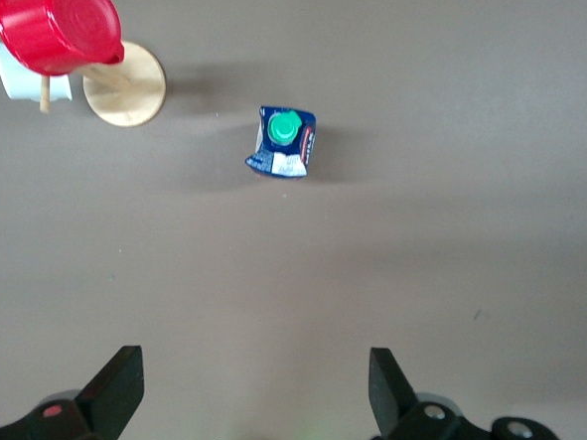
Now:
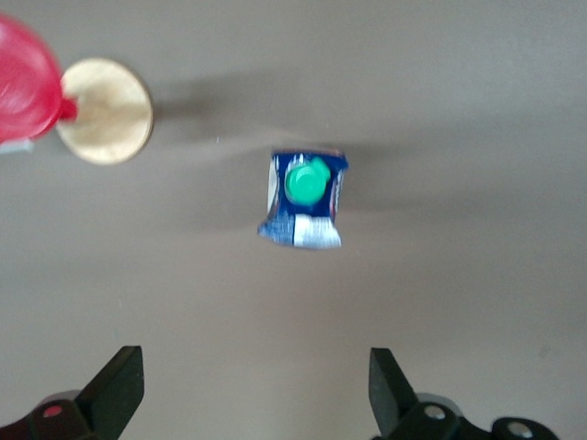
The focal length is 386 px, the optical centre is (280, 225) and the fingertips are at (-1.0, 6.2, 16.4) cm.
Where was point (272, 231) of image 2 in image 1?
[256, 162]
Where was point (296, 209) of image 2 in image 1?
[275, 147]
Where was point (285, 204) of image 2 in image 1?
[267, 143]
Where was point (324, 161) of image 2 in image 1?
[297, 114]
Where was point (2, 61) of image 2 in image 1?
[84, 4]
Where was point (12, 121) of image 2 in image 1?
[85, 46]
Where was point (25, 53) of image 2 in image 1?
[100, 1]
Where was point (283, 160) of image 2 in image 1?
[268, 111]
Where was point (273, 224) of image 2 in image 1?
[257, 158]
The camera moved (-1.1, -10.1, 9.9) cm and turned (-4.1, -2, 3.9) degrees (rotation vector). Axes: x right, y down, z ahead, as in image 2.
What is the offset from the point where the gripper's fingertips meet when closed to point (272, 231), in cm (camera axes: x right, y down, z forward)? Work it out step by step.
Match in image 1: (256, 162)
Lens distortion: small
Without the rotation = (256, 162) rotated by (4.1, 2, -3.9) degrees = (264, 135)
Parallax in y = 135 - 231 = -96 px
Pixels from centre = 135 - 225 = -90 px
Depth = (focal length * move down - pixels from centre * move ahead) / parallax = (386 * (-10.1) - (-90) * 9.9) / (-96) = (-3898.6 - (-891)) / (-96) = -3007.6 / (-96) = 31.3 cm
Right of the camera = (x - centre x) * depth / focal length = (272 - 280) * 31.3 / 386 = -0.6 cm
Down from the camera = (y - centre y) * depth / focal length = (231 - 225) * 31.3 / 386 = 0.5 cm
Offset = (right, down, depth) - fingertips = (-0.6, 0.5, 31.3) - (-1.0, 6.2, 16.4) = (0.4, -5.7, 14.9) cm
Between the fingers? no
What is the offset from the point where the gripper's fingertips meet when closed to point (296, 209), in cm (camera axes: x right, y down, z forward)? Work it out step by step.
Match in image 1: (275, 147)
Lens distortion: small
Without the rotation = (275, 147) rotated by (4.1, 2, -3.9) degrees = (282, 118)
Parallax in y = 118 - 209 = -91 px
Pixels from centre = 118 - 225 = -107 px
Depth = (focal length * move down - pixels from centre * move ahead) / parallax = (386 * (-10.1) - (-107) * 9.9) / (-91) = (-3898.6 - (-1059.3)) / (-91) = -2839.3 / (-91) = 31.2 cm
Right of the camera = (x - centre x) * depth / focal length = (296 - 280) * 31.2 / 386 = 1.3 cm
Down from the camera = (y - centre y) * depth / focal length = (209 - 225) * 31.2 / 386 = -1.3 cm
Offset = (right, down, depth) - fingertips = (1.3, -1.3, 31.2) - (-1.0, 6.2, 16.4) = (2.3, -7.5, 14.8) cm
Between the fingers? no
